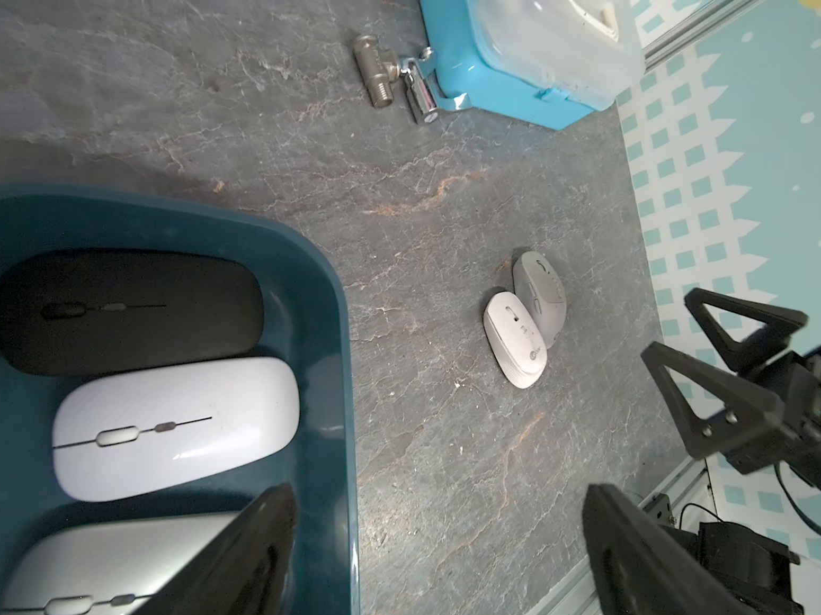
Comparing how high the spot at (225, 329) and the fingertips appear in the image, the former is higher.
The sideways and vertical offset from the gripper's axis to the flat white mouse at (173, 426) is 13 centimeters left and 5 centimeters down.
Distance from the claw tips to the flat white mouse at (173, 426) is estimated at 16 centimeters.
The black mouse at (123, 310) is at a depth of 18 centimeters.
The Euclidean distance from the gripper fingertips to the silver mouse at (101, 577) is 18 centimeters.
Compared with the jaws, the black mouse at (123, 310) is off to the left.
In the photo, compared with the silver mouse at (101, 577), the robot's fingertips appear higher.
